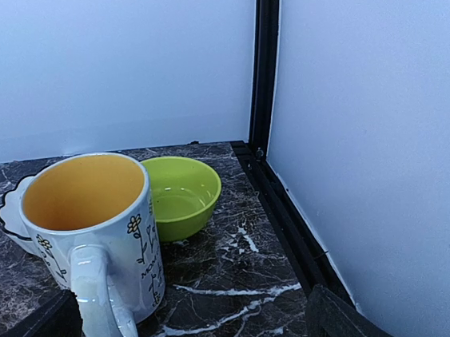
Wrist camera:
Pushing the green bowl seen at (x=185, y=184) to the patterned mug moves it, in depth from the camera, closer
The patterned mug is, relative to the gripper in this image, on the left.
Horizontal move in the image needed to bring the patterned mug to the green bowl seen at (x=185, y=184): right.
